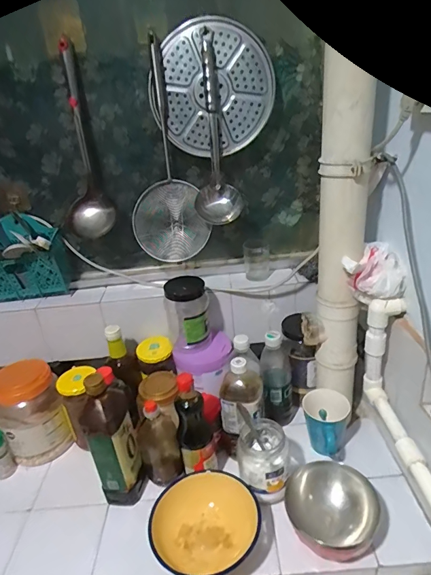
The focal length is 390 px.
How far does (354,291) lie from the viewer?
700 mm

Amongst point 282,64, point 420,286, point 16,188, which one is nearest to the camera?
point 420,286

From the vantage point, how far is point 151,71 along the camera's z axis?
77.7 cm

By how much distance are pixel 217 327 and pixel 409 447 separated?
445 mm

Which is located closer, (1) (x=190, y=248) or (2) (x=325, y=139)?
(2) (x=325, y=139)

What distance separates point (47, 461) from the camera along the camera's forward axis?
85.3cm

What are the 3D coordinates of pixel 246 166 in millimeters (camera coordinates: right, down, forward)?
(68, -265, 863)

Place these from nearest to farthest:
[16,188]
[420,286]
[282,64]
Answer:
[420,286], [282,64], [16,188]

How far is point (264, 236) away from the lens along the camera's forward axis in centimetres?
93.4

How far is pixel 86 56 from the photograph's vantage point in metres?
0.77

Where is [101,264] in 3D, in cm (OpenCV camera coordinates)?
(-28.3, -5.7, 98.0)

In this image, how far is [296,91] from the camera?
0.81 metres

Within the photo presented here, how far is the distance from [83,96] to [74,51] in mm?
79

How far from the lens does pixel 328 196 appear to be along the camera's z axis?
0.66 metres

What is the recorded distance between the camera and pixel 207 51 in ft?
2.49

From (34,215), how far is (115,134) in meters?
0.27

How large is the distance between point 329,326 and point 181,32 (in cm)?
63.3

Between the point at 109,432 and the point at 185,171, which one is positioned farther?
the point at 185,171

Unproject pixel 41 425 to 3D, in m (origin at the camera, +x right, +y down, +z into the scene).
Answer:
(-0.364, 0.290, 0.826)

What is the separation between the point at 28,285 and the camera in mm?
895

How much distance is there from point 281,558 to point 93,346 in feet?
1.92

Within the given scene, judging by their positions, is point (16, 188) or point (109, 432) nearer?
point (109, 432)

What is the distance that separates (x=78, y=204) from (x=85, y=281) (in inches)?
7.46
